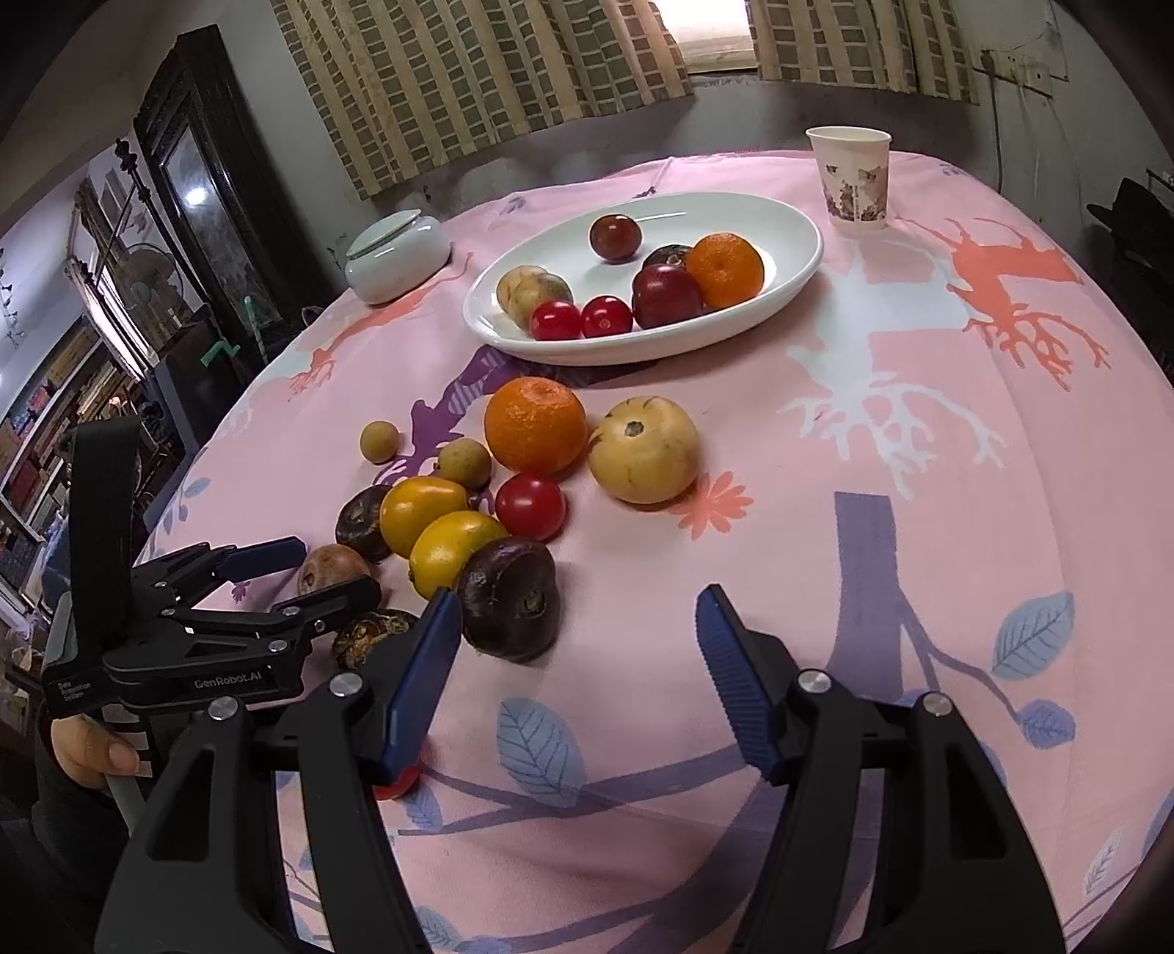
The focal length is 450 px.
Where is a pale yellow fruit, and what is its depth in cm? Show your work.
Pixel: (644, 450)
Edge pixels: (606, 492), (686, 412)
Span in pixels = sqrt((686 - 606)^2 + (492 - 412)^2) = 113 px
Actual span ≈ 4.4 cm
Distance from the camera = focal length * actual span / span in pixels = 450 * 4.4 / 113 = 17.5 cm
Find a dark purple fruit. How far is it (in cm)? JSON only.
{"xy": [511, 599], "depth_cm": 14.2}
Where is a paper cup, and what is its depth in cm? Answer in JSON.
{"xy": [852, 177], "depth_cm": 24.1}
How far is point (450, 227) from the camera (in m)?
0.60
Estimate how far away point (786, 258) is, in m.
0.26
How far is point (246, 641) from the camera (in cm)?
11.7
